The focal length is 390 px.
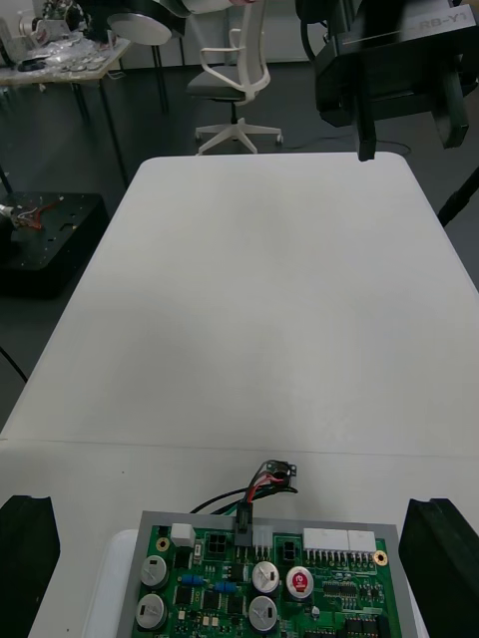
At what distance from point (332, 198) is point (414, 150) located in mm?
2323

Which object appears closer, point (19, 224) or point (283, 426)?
point (283, 426)

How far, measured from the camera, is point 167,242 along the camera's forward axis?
83.2cm

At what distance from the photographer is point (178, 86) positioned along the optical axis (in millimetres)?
3983

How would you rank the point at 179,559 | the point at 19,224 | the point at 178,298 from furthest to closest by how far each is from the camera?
the point at 19,224, the point at 178,298, the point at 179,559

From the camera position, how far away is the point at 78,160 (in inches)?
110.55

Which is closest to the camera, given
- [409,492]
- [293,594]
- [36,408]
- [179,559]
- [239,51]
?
[293,594]

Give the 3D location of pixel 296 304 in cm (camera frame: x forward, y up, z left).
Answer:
(67.7, 2.7, -10.8)

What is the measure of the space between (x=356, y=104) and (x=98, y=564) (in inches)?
19.62

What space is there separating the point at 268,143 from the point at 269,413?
2833 mm

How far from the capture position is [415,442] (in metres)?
0.488

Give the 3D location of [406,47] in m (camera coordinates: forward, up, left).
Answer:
(0.271, 0.191, -0.120)

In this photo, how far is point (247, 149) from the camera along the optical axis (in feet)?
9.421

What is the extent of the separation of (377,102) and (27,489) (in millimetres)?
554

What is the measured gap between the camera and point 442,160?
8.612ft

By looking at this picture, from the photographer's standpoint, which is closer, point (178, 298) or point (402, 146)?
point (178, 298)

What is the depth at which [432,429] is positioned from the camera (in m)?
0.498

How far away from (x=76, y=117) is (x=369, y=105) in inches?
153.58

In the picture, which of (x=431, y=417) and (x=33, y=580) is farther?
(x=431, y=417)

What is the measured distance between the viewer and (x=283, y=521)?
294mm

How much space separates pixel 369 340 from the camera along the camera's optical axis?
2.002 ft

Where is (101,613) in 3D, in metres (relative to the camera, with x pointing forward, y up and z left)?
(0.306, -0.232, 0.105)

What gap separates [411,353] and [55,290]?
1624 mm
